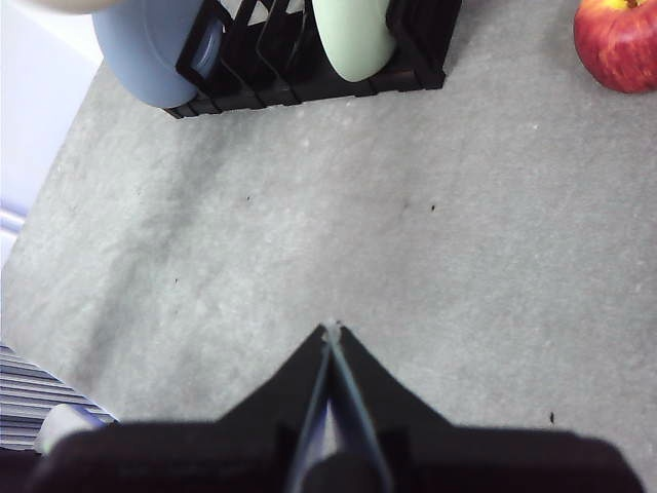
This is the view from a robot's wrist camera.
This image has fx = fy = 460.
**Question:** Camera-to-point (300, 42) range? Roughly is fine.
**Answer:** The camera sees point (300, 42) at a depth of 495 mm.

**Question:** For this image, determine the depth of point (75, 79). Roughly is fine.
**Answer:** The camera is separated from point (75, 79) by 903 mm.

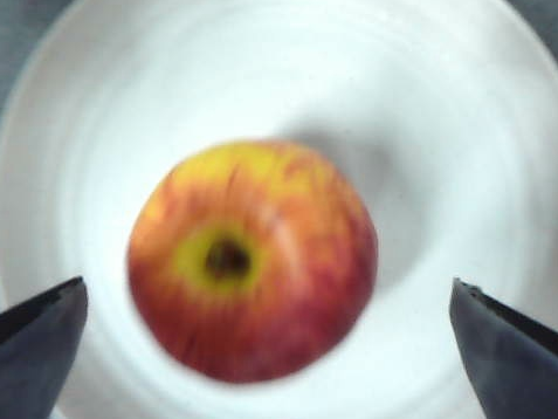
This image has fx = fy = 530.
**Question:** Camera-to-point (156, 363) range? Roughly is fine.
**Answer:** The camera sees point (156, 363) at a depth of 204 mm.

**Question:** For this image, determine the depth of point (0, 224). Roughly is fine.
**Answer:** The camera is separated from point (0, 224) by 194 mm.

